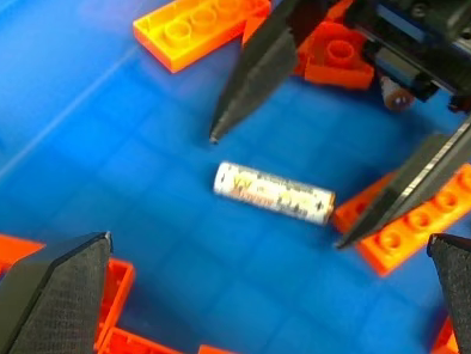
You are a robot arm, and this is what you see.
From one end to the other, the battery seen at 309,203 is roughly 4.8 centimeters.
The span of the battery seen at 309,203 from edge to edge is 1.3 centimeters.
